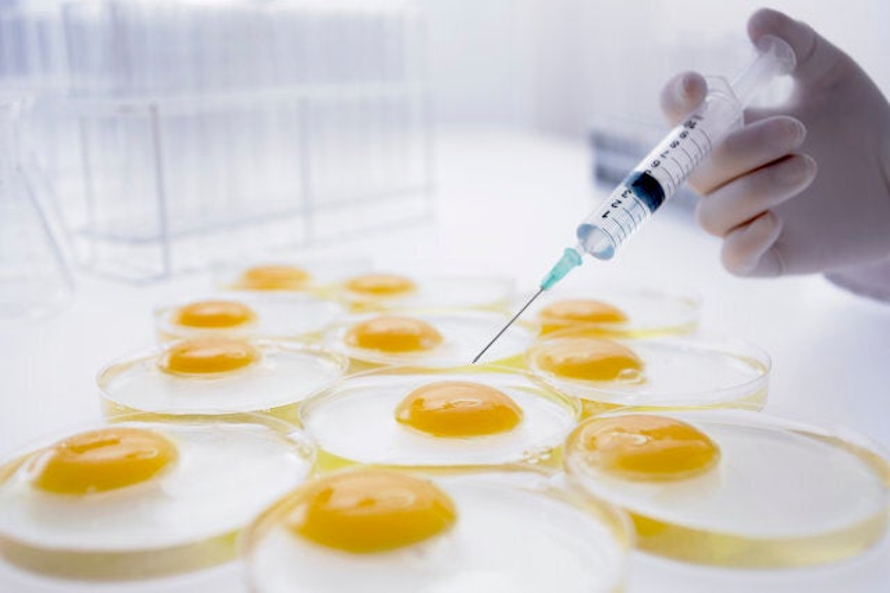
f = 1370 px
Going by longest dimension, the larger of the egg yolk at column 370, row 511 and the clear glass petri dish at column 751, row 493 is the clear glass petri dish.
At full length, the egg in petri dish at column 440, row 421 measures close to 3.4 in.
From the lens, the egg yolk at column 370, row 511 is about 14.0 in away.
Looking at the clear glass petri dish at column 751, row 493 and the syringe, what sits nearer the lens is the clear glass petri dish.
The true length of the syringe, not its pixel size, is 6.1 in.
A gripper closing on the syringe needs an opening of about 0.6 in.
